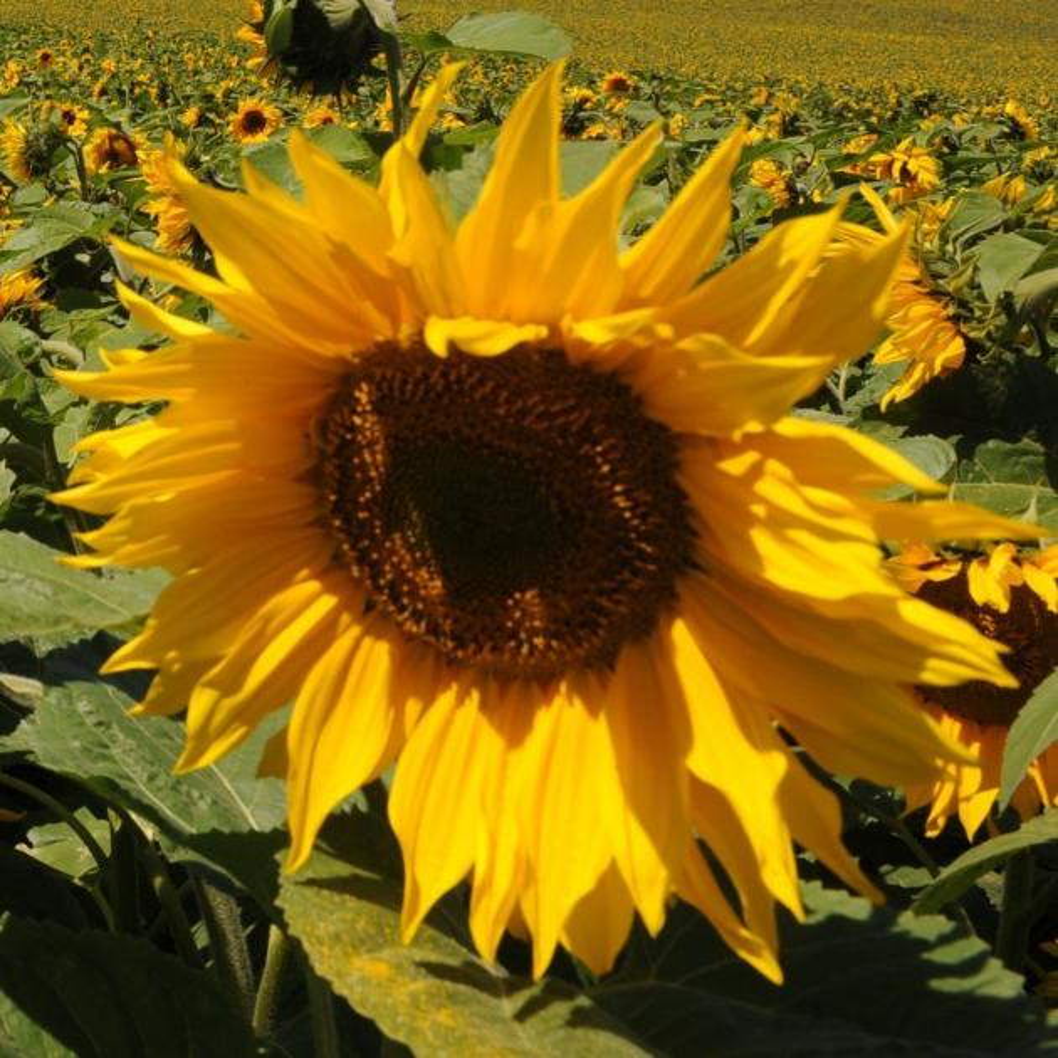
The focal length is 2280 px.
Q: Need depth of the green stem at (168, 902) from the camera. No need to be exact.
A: approximately 76 cm
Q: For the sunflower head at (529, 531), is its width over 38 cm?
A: nope
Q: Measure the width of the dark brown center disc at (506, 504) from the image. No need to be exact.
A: approximately 8 cm
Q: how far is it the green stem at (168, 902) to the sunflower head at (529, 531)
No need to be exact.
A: approximately 22 cm
